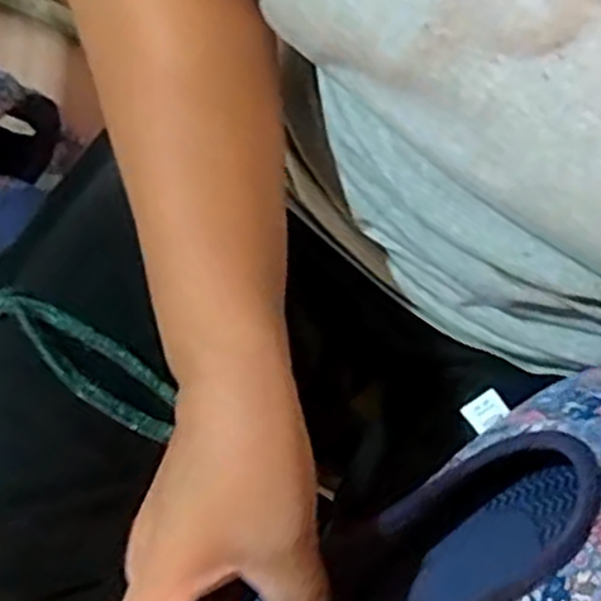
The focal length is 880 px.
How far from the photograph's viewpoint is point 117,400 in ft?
1.447

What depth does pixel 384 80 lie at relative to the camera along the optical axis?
1.160 feet

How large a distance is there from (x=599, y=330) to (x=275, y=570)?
18.8cm

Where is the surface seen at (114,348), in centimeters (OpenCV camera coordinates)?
(-9.3, 2.4, 45.2)

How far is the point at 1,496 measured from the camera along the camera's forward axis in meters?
0.449

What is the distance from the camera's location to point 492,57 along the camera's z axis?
1.006ft

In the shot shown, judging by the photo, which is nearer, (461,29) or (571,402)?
(461,29)

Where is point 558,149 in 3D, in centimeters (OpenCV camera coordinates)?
(9.3, -5.5, 31.4)

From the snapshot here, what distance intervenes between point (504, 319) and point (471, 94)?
0.428ft

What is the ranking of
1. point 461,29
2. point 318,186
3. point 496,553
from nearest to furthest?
point 461,29, point 496,553, point 318,186

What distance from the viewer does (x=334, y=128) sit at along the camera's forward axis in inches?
16.42

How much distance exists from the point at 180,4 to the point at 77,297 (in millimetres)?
165

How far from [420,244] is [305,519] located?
0.145 meters

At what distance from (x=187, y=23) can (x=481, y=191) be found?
0.140m

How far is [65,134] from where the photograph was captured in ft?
3.070

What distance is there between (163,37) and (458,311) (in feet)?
0.599

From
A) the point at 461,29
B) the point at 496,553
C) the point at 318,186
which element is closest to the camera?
the point at 461,29

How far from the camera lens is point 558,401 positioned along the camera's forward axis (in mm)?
390

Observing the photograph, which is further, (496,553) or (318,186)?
(318,186)

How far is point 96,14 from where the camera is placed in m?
0.392

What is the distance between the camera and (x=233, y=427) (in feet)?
1.095

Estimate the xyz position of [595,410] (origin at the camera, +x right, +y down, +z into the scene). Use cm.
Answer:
(12.8, 4.8, 37.5)
